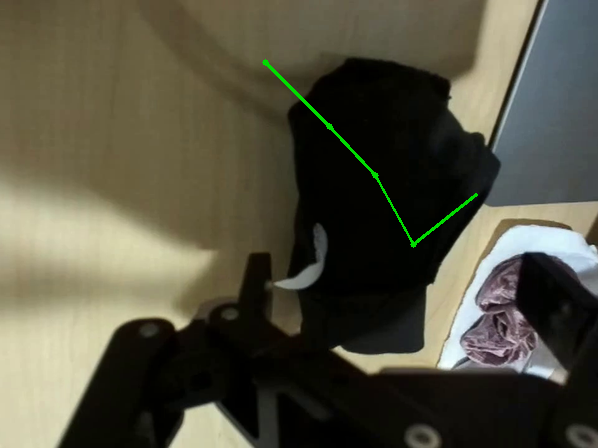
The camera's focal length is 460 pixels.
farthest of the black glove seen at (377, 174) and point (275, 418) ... the black glove seen at (377, 174)
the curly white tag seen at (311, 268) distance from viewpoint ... 20.5 cm
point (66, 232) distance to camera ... 19.2 cm
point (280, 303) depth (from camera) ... 26.1 cm
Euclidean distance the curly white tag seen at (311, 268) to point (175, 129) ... 8.3 cm
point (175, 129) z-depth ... 19.1 cm
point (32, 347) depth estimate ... 20.9 cm
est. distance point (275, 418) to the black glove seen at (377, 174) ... 12.1 cm
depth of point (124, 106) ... 17.9 cm
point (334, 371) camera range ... 8.7 cm
